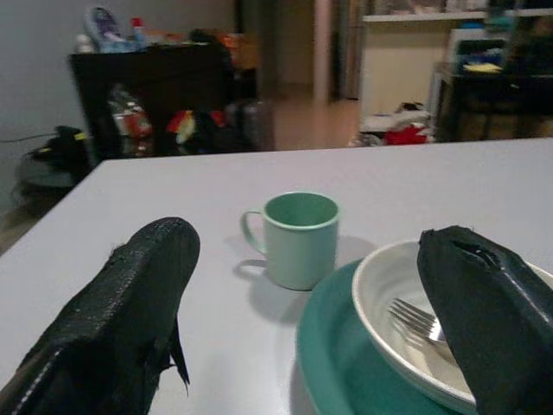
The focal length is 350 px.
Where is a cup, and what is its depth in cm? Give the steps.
Location: (304, 258)
Edge pixels: (266, 257), (338, 219)
Size in pixels = √((338 − 266)² + (257 − 219)²) = 81 px
Physical size ≈ 8.2 cm
Distance = focal length × physical size ÷ size in pixels = 350 × 8.2 ÷ 81 = 35.4 cm
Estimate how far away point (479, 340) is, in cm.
7.4
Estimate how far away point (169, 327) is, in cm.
8.2
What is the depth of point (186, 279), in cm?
9.6
